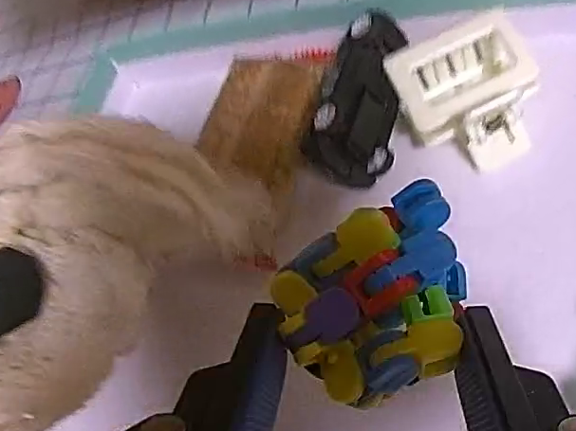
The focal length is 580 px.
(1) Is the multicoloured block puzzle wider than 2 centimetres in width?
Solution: Yes
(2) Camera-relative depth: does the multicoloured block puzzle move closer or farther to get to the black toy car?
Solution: Farther
